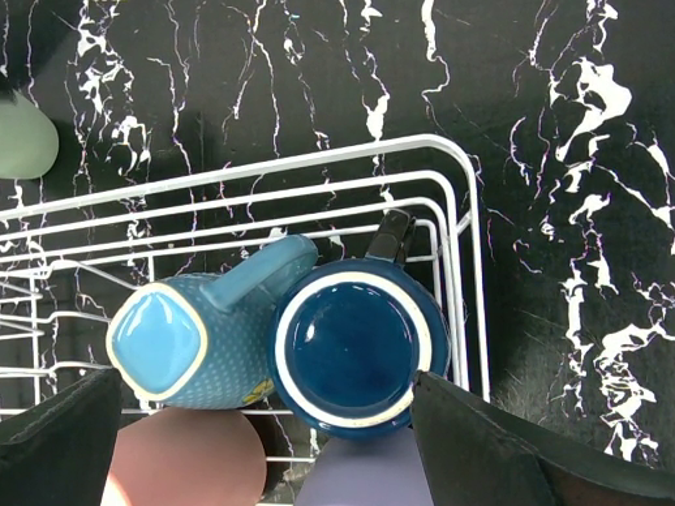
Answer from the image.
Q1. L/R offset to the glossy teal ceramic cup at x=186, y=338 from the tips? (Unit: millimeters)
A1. 35 mm left

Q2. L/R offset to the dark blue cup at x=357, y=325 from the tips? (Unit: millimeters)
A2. 42 mm right

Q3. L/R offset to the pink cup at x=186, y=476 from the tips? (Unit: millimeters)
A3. 38 mm left

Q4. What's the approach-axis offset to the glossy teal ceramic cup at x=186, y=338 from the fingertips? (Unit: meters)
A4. 0.062 m

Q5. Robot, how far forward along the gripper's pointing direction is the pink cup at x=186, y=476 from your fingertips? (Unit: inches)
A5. 0.9 in

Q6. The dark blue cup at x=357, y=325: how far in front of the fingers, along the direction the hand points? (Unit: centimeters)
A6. 6.4 cm

